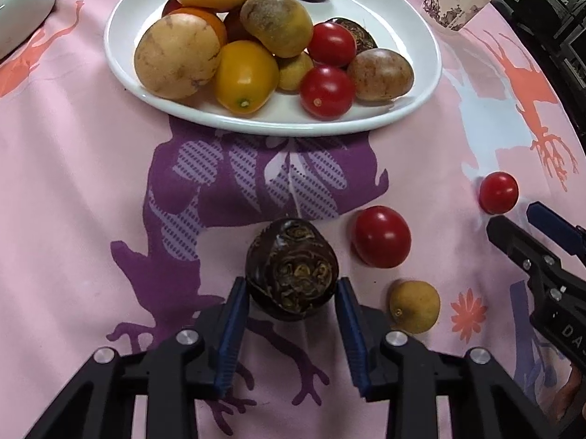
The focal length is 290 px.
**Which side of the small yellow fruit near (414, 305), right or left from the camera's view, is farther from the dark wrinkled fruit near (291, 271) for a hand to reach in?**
right

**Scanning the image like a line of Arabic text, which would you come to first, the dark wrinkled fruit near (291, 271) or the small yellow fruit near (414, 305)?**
the small yellow fruit

